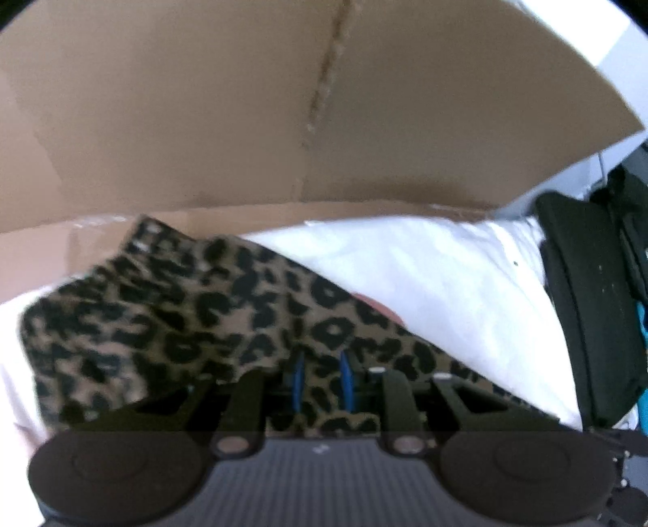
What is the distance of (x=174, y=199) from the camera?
21.3 centimetres

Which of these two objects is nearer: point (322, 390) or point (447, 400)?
point (447, 400)

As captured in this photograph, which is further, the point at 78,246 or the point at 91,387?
the point at 78,246

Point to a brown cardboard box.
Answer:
(284,101)

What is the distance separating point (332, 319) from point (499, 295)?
0.450 ft

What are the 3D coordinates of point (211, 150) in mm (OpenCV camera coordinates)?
(-81, -87, 183)

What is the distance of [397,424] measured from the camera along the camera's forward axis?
0.065 m

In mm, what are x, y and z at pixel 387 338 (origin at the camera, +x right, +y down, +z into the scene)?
(36, 38, 180)

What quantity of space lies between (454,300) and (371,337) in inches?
2.67

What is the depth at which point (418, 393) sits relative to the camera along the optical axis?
8.4cm

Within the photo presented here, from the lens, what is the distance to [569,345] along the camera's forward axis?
21.8cm

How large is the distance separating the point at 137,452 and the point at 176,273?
0.134 m

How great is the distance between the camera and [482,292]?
206 millimetres

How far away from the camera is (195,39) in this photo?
0.105 m

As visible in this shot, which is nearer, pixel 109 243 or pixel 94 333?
pixel 94 333

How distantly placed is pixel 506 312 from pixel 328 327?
0.474ft

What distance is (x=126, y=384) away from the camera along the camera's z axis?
0.378 ft

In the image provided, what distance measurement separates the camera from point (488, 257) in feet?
0.719
